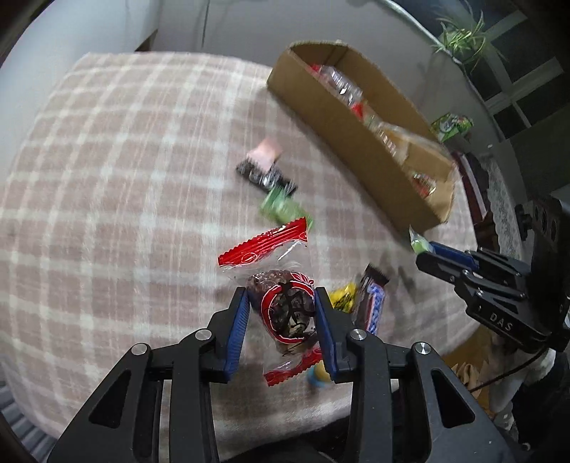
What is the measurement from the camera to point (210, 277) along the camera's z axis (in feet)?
0.488

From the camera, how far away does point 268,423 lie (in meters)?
0.131

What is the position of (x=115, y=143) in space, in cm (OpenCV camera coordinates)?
(-14.6, -8.2, 13.9)

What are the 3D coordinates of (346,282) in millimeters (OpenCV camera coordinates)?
(60, 42, 193)

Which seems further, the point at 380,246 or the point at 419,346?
the point at 380,246

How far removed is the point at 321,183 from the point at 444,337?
0.297 metres

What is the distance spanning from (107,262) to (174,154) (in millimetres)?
103

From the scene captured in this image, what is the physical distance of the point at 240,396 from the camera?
0.132 meters

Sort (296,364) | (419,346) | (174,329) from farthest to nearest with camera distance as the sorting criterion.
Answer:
(174,329), (296,364), (419,346)

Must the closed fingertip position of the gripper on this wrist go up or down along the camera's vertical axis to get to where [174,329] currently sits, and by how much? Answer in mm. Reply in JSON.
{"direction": "down", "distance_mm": 30}

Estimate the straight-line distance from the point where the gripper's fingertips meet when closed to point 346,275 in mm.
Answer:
88

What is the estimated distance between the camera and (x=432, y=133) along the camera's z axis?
0.827ft

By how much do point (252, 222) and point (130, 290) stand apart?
10.7cm

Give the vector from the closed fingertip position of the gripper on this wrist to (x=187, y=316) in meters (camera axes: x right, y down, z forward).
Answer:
(-0.064, 0.020, 0.005)

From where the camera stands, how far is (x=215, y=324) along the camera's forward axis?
0.278ft

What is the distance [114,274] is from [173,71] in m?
0.223

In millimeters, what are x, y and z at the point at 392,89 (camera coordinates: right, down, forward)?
(171, -226, 248)

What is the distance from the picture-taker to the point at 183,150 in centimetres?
16.4

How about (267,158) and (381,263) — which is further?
(381,263)

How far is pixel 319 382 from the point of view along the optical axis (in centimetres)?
15.6

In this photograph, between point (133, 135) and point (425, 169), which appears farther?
point (425, 169)

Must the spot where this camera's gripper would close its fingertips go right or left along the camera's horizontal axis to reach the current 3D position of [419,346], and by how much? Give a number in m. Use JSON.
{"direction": "right", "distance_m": 0.052}

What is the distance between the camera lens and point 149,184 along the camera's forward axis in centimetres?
14.7

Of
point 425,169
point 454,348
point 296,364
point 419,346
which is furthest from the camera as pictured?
point 454,348

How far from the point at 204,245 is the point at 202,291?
0.033 metres

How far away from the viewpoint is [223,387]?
130mm

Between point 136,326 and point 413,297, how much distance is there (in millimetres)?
283
